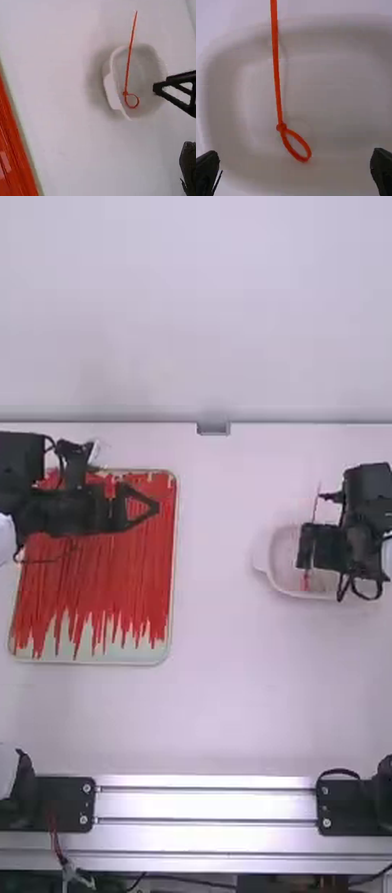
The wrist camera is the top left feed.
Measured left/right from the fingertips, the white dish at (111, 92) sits 40 millimeters to the right.
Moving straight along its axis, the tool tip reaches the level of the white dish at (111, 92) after 207 millimeters.
